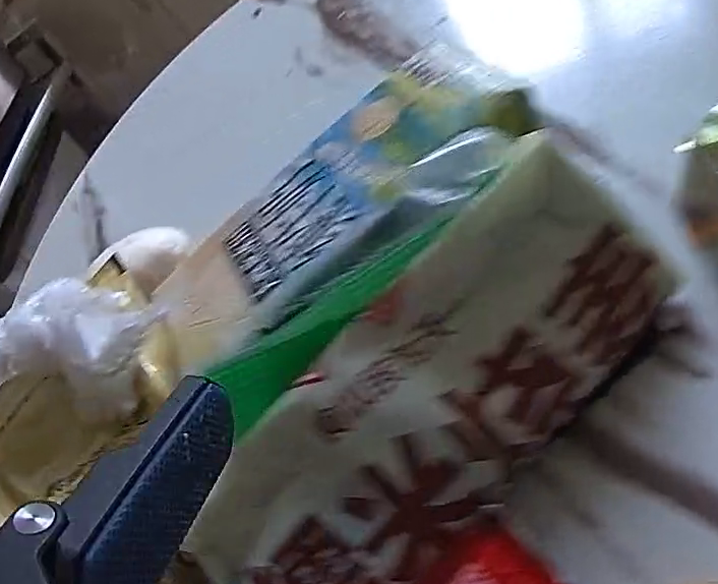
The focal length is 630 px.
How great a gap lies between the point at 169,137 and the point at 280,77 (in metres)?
0.067

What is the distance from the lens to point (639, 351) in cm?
13.8

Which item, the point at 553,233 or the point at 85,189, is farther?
the point at 85,189

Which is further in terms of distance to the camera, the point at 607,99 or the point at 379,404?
the point at 607,99

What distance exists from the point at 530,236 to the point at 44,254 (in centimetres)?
27.7

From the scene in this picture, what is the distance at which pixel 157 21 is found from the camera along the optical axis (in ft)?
3.009

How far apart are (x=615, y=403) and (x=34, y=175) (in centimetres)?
87.2

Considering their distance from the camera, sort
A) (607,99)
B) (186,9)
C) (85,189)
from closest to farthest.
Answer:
(607,99) < (85,189) < (186,9)

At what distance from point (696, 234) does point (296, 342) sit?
0.101 meters

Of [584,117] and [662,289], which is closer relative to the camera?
[662,289]

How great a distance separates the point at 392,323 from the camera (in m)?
0.127

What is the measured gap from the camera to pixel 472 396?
129mm

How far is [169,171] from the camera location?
0.281m

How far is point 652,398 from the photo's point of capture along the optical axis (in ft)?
0.433

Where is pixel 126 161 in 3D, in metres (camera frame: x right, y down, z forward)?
(-0.123, -0.063, 0.308)

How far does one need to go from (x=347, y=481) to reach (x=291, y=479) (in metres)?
0.012

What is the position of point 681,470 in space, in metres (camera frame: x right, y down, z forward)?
(0.068, 0.041, 0.121)

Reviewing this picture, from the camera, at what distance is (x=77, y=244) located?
0.295m

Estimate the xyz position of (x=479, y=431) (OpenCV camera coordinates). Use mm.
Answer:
(25, 30, 130)

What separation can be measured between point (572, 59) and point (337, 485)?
6.02 inches

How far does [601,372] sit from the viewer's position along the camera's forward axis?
13.2cm

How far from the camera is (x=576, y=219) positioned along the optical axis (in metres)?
0.122

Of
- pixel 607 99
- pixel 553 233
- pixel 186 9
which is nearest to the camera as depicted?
pixel 553 233
